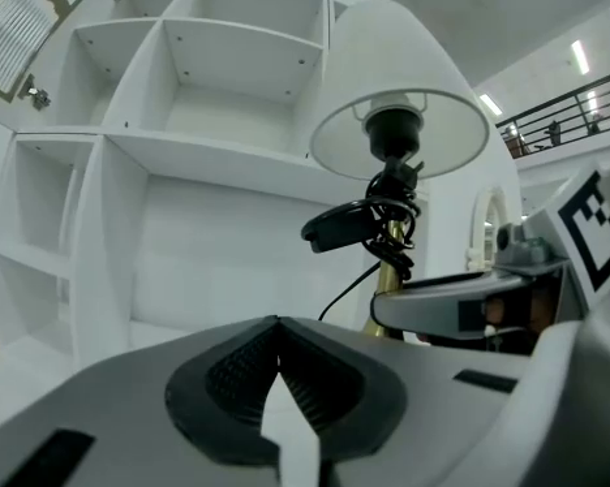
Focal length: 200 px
1. Let me know the depth of the point at <419, 195>. In mm, please. Number only.
405
2. Let me know the depth of the point at <241, 78>. In mm, please. Number only.
406
3. Let me know the depth of the point at <144, 185>. In mm, please. Number only.
384
4. Let me know the depth of the point at <437, 268>. In mm, please. Number only.
791
5. Let me know the depth of the point at <134, 280>. In mm, please. Number only.
412
6. Let me know the depth of the point at <342, 267>. In mm, please. Number only.
613
7. How far does the camera sit from the point at <396, 258>, in mm? Number only.
157
